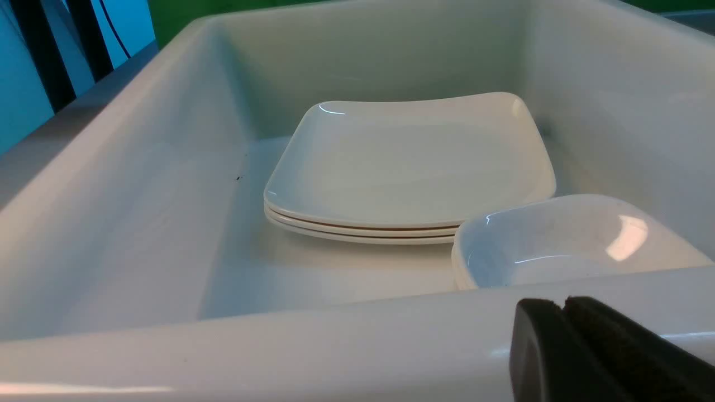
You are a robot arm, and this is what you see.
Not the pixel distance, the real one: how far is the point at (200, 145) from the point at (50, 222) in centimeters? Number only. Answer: 21.8
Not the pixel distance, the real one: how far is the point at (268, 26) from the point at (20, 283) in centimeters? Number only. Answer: 41.1
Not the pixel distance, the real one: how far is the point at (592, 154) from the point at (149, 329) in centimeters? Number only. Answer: 40.1
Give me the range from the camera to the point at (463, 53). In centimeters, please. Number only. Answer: 56.7
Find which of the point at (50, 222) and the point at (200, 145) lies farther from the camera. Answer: point at (200, 145)
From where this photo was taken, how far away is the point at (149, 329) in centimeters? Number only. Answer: 15.1
